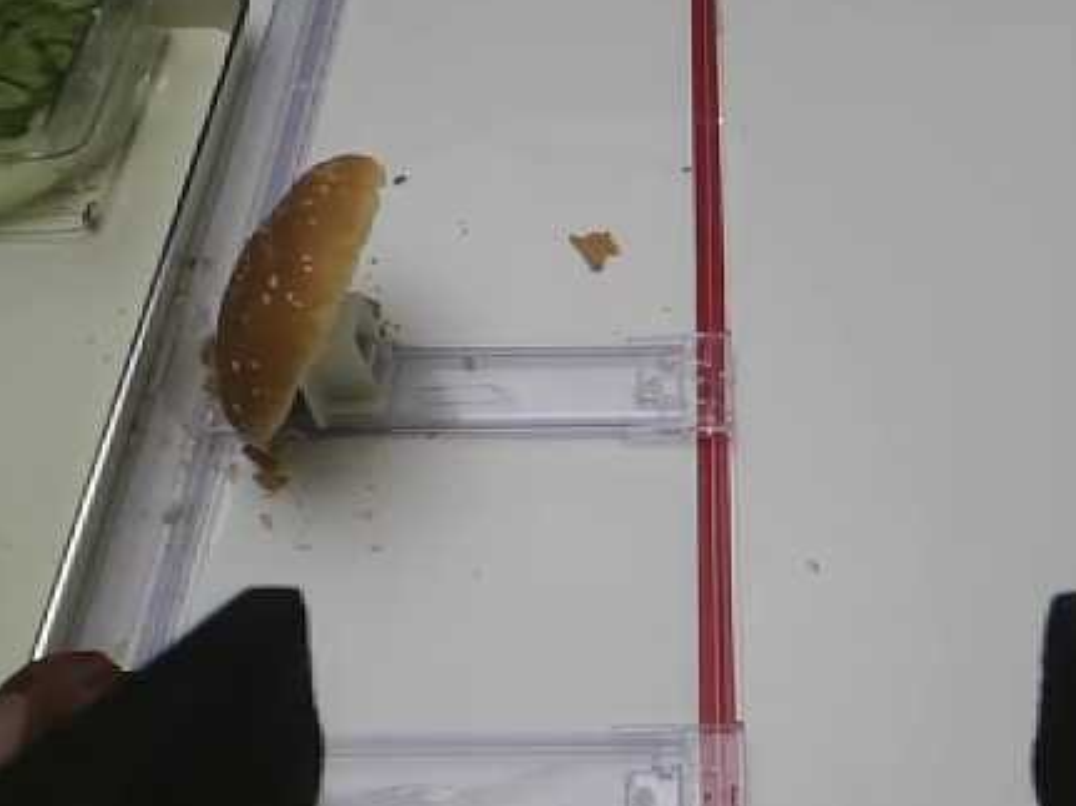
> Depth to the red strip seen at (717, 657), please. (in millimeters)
About 352 millimeters
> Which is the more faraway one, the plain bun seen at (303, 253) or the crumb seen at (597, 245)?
The crumb
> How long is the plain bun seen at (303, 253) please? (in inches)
About 3.3 inches
